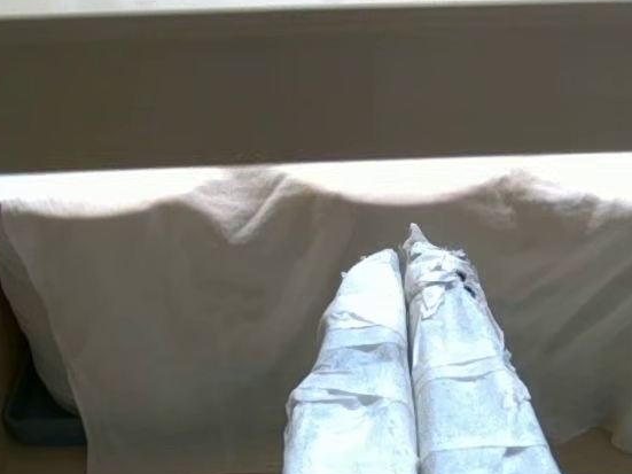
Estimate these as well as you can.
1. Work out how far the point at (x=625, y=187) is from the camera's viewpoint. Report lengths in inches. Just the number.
25.1
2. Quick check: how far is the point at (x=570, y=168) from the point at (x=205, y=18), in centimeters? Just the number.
37.3
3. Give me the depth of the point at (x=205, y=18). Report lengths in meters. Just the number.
0.407
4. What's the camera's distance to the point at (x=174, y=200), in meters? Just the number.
0.624
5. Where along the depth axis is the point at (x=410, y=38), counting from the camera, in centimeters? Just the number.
41.7
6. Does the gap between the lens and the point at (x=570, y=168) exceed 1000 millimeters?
no
